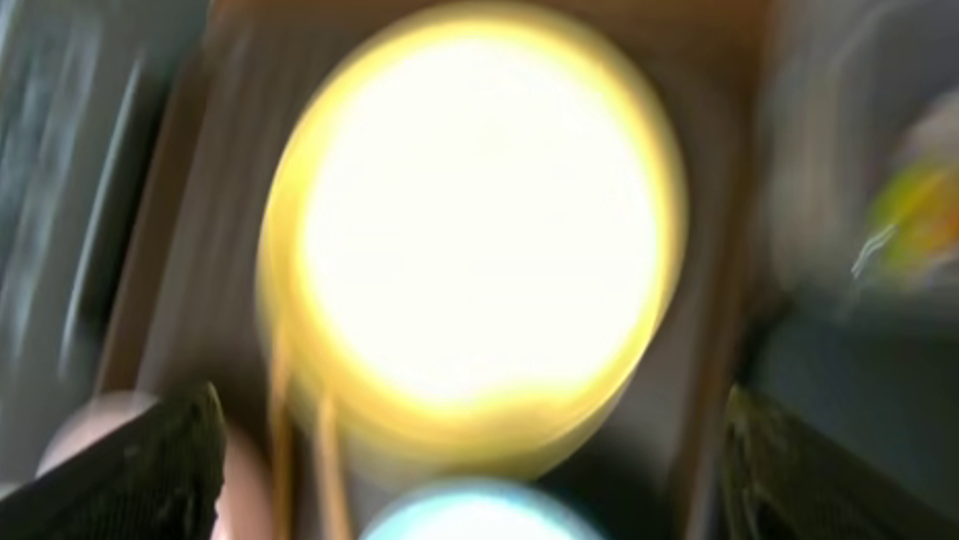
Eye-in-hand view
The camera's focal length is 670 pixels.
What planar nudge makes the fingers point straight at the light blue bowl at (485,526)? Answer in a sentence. 0.3 inches to the right and 5.2 inches down should do it.
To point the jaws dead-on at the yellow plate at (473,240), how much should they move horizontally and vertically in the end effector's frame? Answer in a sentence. To line the gripper up with the yellow plate at (473,240) in its own frame, it should move 0.1 inches to the right and 2.7 inches down.
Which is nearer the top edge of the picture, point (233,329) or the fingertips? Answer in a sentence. Point (233,329) is nearer the top of the picture than the fingertips.
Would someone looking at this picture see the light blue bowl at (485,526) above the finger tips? No.
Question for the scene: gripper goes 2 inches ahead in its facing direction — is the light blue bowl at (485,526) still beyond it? yes
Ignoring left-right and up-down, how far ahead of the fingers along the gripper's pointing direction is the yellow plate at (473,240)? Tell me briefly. About 7.5 inches.
